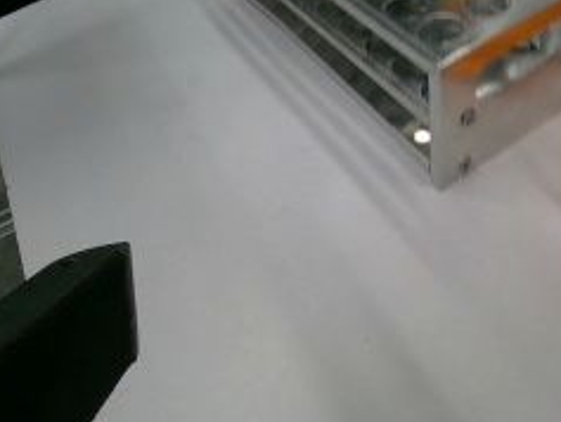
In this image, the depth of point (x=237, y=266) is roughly 9.9 inches.
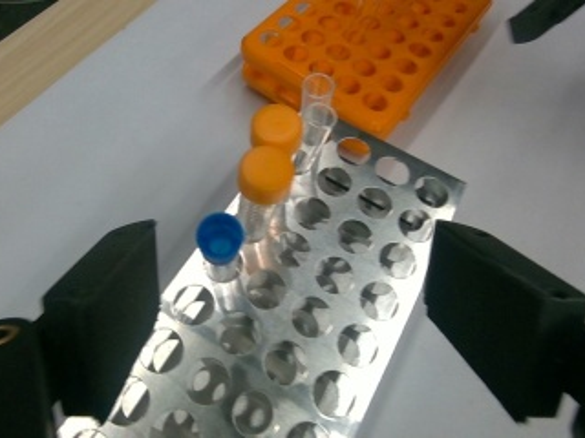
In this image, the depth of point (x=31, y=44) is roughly 13.7 inches.
